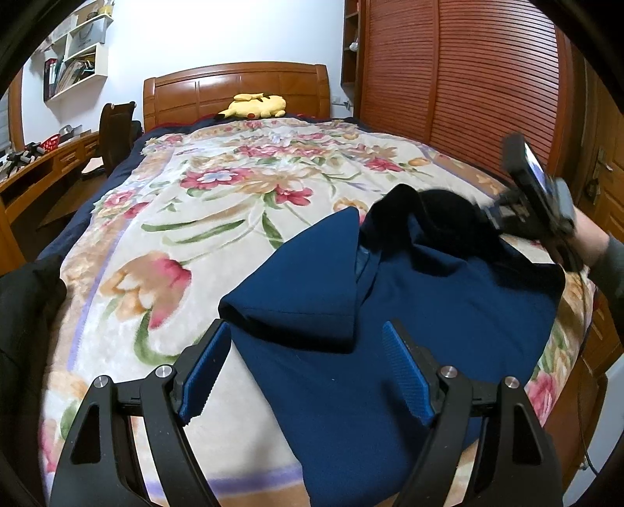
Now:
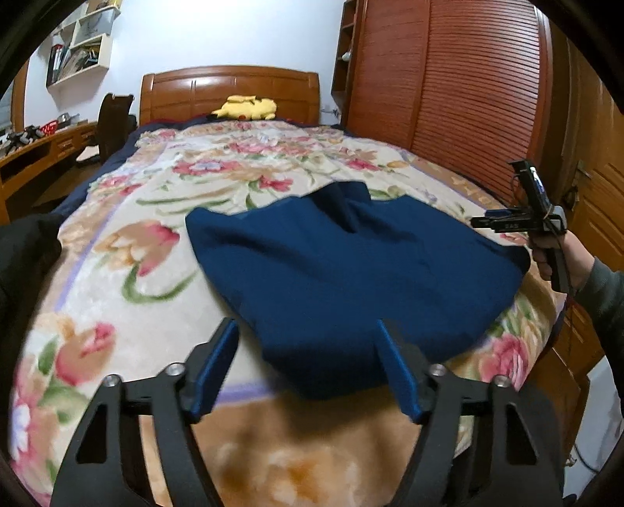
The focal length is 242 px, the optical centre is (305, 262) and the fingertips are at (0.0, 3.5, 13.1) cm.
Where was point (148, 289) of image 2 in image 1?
[162, 346]
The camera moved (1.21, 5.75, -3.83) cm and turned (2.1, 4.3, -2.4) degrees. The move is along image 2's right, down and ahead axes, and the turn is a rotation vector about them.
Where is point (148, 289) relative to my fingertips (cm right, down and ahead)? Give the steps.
In image 1: (162, 346)
Lens distortion: too large to triangulate
Depth by eye ≈ 22.8 cm
Right of the camera ≈ -17.6 cm
Down from the camera ≈ 3.0 cm
From the fingertips = (right, down, depth) − fingertips = (-17.6, 3.0, 22.8) − (0.0, 3.5, 13.1) = (-17.6, -0.5, 9.7) cm
Between the fingers? no
